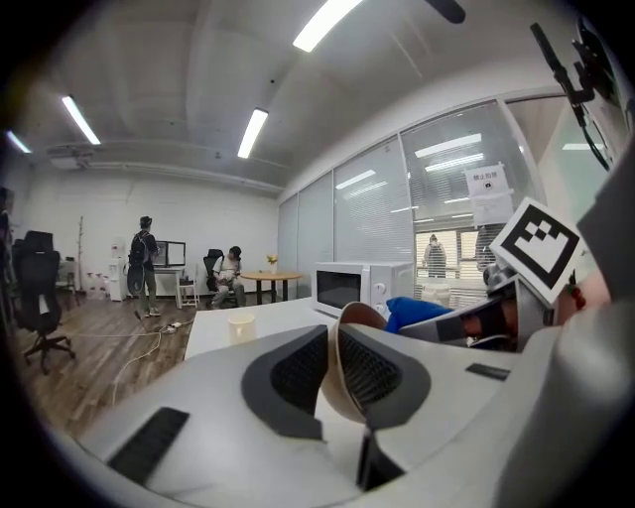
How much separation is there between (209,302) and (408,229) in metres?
3.370

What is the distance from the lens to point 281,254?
3.411 m

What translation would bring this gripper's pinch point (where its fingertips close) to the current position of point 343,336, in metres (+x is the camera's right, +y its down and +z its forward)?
(0.004, 0.008, -0.014)

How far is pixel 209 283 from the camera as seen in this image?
2.300m

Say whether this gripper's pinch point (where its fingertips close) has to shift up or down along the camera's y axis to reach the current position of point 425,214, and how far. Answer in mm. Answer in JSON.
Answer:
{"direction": "up", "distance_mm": 362}

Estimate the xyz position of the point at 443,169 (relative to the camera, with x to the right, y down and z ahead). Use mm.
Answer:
(1005, -701, 1014)

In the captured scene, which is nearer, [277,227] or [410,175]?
[410,175]

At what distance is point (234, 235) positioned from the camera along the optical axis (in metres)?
3.087

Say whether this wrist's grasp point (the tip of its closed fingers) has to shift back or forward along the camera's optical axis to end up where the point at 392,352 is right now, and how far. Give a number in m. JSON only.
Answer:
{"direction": "back", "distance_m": 0.046}

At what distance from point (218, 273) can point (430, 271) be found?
302.0 centimetres

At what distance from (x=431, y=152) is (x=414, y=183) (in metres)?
0.346

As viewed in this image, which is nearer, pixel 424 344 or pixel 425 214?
pixel 424 344

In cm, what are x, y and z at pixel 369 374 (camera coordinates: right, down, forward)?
(2.3, 6.9, 6.7)

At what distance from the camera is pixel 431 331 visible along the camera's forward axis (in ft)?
0.360

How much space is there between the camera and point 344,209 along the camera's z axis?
193.2 centimetres

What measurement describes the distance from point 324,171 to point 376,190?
1.107 m

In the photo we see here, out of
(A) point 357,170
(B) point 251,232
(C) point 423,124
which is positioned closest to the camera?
(C) point 423,124

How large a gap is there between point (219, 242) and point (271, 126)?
264.0 cm

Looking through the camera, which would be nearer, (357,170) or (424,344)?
(424,344)

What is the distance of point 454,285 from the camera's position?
0.954 m

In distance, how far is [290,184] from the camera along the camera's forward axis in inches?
128.67

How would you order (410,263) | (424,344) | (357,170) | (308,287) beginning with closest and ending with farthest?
(424,344) → (410,263) → (357,170) → (308,287)

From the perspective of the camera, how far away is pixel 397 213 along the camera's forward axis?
4.533 ft

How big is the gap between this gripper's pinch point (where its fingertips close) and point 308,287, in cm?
248.0

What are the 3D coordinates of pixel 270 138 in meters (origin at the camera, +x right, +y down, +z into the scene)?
(-1.204, -2.360, 2.627)

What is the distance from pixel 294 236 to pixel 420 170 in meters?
2.410

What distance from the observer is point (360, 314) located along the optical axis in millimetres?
147
